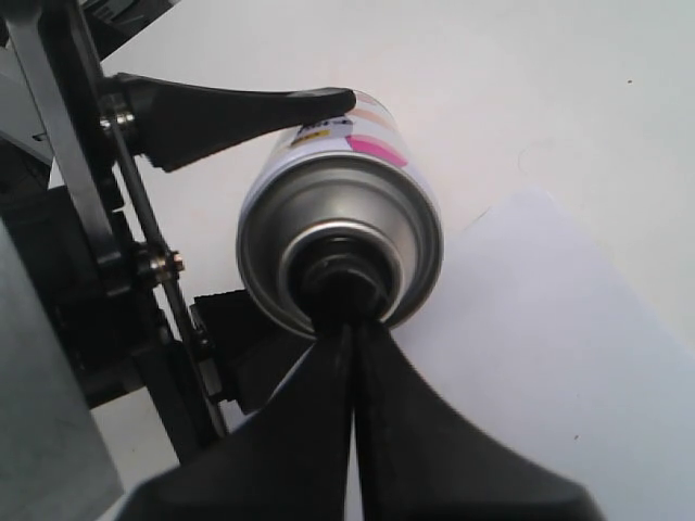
How far do you reckon point column 424, row 292 is from the can located at column 341, row 234?
(A) 0.015 m
(B) 0.059 m
(C) 0.037 m
(D) 0.024 m
(C)
Where along the depth axis is the black nozzle located at column 345, row 280, counting from the camera?
(A) 0.082 m
(B) 0.129 m
(B)
what is distance between point column 166, row 343 and the black nozzle located at column 345, row 280
(A) 0.075 m
(B) 0.042 m
(A)
How far away does point column 561, row 272 sit from the point where this was shot?
(A) 0.514 m
(B) 0.126 m
(C) 0.255 m
(C)
How far is the can located at column 341, row 234 from me, looking through this camera?
(A) 0.136 m
(B) 0.284 m
(A)
Quick one: depth of point column 374, row 379?
(A) 0.089 m
(B) 0.061 m
(C) 0.131 m
(A)
Which is farther out, point column 166, row 343 or point column 119, row 411?
(A) point column 166, row 343
(B) point column 119, row 411
(B)
Estimate the camera's range to point column 290, row 84.
(A) 0.904 m
(B) 0.481 m
(C) 0.255 m
(D) 1.702 m
(B)
